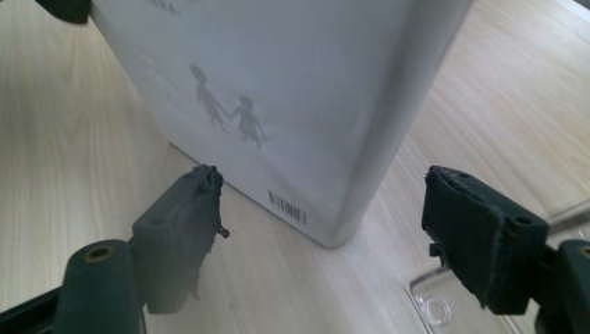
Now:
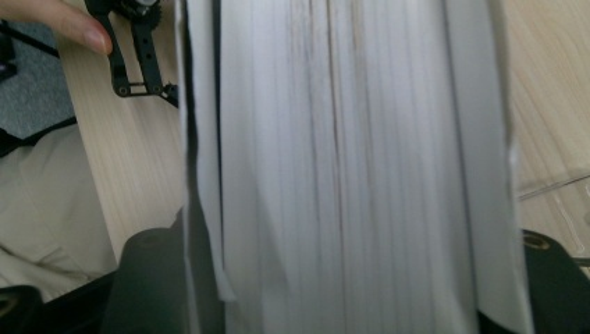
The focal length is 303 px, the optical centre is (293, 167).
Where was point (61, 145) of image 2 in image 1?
out of view
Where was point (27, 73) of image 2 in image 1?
out of view
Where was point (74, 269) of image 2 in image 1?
out of view
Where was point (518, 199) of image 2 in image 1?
hidden
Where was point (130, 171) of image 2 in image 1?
[20, 229]
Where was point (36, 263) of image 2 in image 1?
out of view
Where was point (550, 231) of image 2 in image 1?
hidden
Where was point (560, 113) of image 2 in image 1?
[519, 154]
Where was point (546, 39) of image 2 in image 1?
[484, 93]
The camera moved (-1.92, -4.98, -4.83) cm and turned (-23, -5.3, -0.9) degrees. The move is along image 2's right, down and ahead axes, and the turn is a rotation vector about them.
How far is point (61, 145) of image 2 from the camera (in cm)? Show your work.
Match in image 1: out of view, so can't triangulate
Depth by eye ≈ 34.5 cm
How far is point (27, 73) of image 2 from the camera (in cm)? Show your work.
Match in image 1: out of view, so can't triangulate
Depth by eye ≈ 92.9 cm
